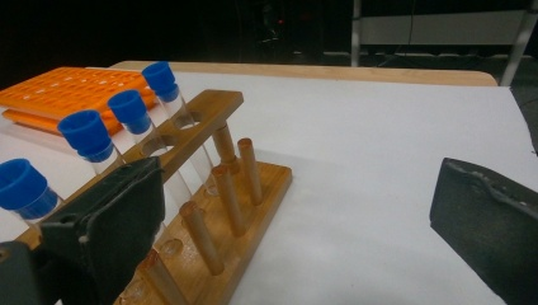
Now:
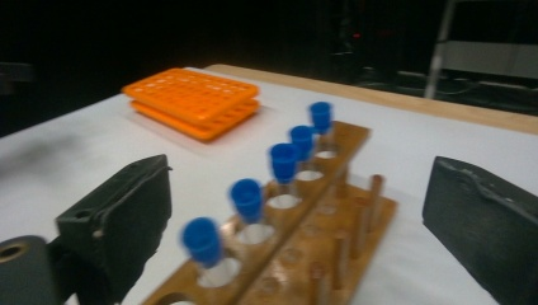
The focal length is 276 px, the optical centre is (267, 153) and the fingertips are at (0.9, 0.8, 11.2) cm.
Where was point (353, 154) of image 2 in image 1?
[218, 120]
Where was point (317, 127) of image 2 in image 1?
[159, 92]
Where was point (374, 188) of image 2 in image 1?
[245, 154]
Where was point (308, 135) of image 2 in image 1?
[132, 98]
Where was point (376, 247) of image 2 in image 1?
[266, 218]
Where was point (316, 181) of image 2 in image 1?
[166, 153]
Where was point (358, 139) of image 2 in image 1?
[225, 104]
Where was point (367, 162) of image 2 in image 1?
[268, 133]
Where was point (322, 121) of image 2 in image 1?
[161, 83]
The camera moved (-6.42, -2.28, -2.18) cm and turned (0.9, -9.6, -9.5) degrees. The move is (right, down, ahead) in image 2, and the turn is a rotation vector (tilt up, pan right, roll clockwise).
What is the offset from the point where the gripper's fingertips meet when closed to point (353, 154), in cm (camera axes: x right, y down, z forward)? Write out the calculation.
Same point in image 1: (218, 120)
Lens distortion: small
With the camera's turn undone = (218, 120) rotated by (-0.9, 9.6, 9.5) degrees = (270, 121)
Shift in x = 270 − 353 = -83 px
Pixels from centre = 270 − 267 = 3 px
Depth = (focal length × move right − pixels from centre × move ahead) / shift = (276 × (-6.42) − 3 × (-2.18)) / (-83) = (-1771.92 − (-6.54)) / (-83) = -1765.38 / (-83) = 21.3 cm
Right of the camera = (x − centre x) × depth / focal length = (353 − 267) × 21.3 / 276 = 6.6 cm
Down from the camera = (y − centre y) × depth / focal length = (154 − 153) × 21.3 / 276 = 0.1 cm
From the fingertips = (right, down, depth) − fingertips = (6.6, 0.1, 21.3) − (0.9, 0.8, 11.2) = (5.7, -0.7, 10.1) cm
Would closing now pinch that exact spot? no
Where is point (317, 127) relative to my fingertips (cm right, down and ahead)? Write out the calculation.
Same point in image 1: (159, 92)
Lens distortion: small
With the camera's turn undone = (159, 92) rotated by (-0.9, 9.6, 9.5) degrees = (220, 87)
Shift in x = 220 − 317 = -97 px
Pixels from centre = 220 − 267 = -47 px
Depth = (focal length × move right − pixels from centre × move ahead) / shift = (276 × (-6.42) − (-47) × (-2.18)) / (-97) = (-1771.92 − 102.46) / (-97) = -1874.38 / (-97) = 19.3 cm
Right of the camera = (x − centre x) × depth / focal length = (317 − 267) × 19.3 / 276 = 3.5 cm
Down from the camera = (y − centre y) × depth / focal length = (127 − 153) × 19.3 / 276 = -1.8 cm
From the fingertips = (right, down, depth) − fingertips = (3.5, -1.8, 19.3) − (0.9, 0.8, 11.2) = (2.6, -2.6, 8.1) cm
Would closing now pinch that exact spot? no
